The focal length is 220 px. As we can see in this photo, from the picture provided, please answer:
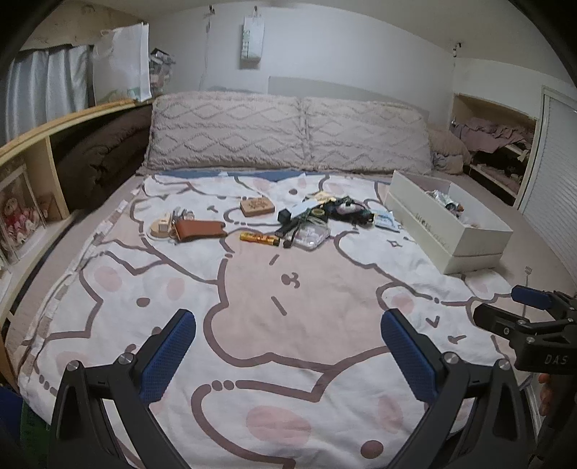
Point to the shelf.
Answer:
[43, 130]

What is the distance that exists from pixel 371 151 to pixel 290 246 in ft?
2.300

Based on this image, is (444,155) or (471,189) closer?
(471,189)

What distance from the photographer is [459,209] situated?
1.694 ft

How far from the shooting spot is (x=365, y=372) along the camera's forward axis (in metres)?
0.225

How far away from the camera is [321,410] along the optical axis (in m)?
0.185

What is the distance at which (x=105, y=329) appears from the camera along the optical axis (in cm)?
21.7

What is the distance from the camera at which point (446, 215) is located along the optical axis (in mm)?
357

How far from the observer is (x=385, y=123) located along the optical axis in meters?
0.852

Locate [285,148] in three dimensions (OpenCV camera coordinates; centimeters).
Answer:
(-0.2, -39.3, 81.2)

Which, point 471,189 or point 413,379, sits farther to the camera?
point 471,189

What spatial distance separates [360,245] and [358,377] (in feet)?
0.900

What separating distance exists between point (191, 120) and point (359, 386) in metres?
0.952

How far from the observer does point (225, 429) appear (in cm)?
16.0

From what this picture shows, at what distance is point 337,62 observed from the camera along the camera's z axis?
0.979 m

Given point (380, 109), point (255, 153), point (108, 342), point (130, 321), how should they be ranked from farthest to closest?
point (380, 109) > point (255, 153) > point (130, 321) > point (108, 342)

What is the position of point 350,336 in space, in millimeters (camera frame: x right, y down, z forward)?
(86, 118, 271)

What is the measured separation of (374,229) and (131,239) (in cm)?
53.9
